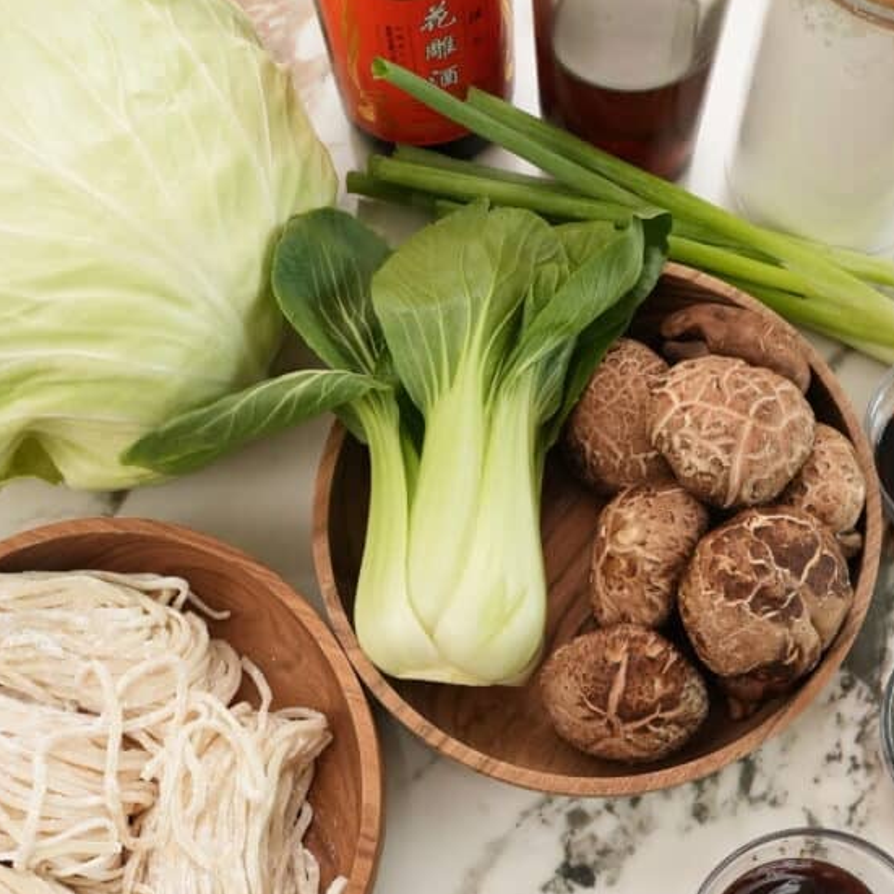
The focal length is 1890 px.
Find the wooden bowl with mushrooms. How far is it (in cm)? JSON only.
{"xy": [653, 562], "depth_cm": 59.7}
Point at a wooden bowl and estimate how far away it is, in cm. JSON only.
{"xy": [568, 547], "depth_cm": 65.7}
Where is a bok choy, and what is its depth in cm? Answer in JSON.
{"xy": [442, 411], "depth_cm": 61.7}
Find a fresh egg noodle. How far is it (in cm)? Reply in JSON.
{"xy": [226, 859], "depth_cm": 59.0}
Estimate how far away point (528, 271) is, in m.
0.616
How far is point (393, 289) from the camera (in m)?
0.613
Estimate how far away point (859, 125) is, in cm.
62.7
